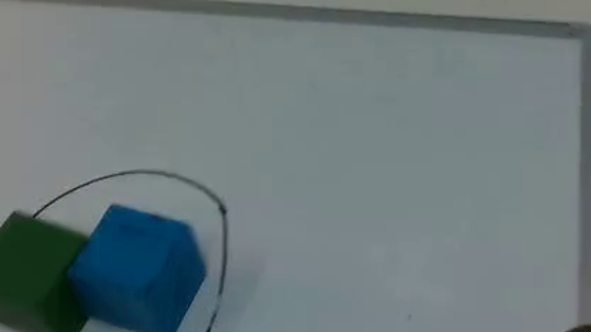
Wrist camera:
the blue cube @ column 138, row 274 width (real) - 6.9 cm
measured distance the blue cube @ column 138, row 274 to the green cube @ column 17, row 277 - 6.5 cm
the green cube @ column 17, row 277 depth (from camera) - 44.9 cm
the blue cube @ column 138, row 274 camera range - 43.7 cm
